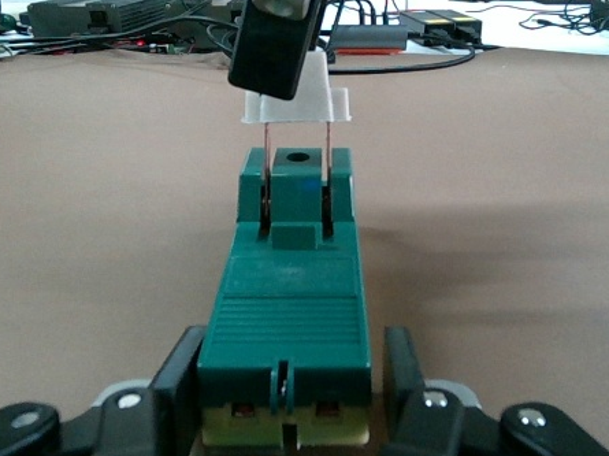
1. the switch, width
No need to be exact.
4 centimeters
